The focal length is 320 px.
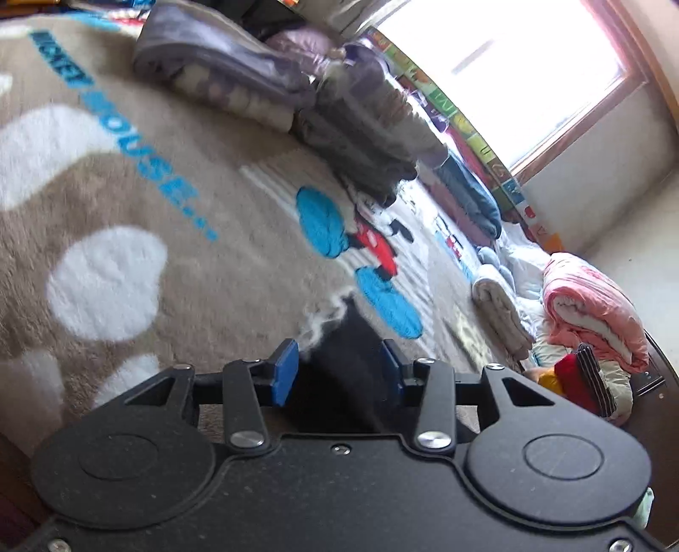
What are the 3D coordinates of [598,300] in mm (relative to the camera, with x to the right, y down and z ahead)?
(952, 96, 892)

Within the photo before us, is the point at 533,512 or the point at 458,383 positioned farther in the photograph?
the point at 458,383

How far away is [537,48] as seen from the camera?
1272 millimetres

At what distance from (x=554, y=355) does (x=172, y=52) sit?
4.078 feet

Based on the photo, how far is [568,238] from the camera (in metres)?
1.718

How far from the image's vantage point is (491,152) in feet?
5.096

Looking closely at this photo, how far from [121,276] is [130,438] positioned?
118 millimetres

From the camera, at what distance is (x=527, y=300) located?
116.2cm

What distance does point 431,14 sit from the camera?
4.292 feet

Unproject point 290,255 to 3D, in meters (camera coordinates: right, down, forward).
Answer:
(-0.043, -0.016, 0.265)

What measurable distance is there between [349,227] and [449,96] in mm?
1590

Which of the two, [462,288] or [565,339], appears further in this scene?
[565,339]

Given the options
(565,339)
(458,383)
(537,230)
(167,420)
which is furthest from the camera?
(537,230)

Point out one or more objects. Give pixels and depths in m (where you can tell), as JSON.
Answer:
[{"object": "folded beige towel", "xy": [501, 314], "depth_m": 0.645}, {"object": "big tan fleece blanket", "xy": [127, 191], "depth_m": 0.167}, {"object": "black garment", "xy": [339, 374], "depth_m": 0.211}, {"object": "rolled pink quilt", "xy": [594, 306], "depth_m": 0.891}, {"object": "bright window", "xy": [530, 63]}]

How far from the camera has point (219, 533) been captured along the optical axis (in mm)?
35

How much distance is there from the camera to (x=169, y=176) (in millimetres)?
206

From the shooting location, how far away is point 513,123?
155.6cm

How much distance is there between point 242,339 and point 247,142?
0.250 metres
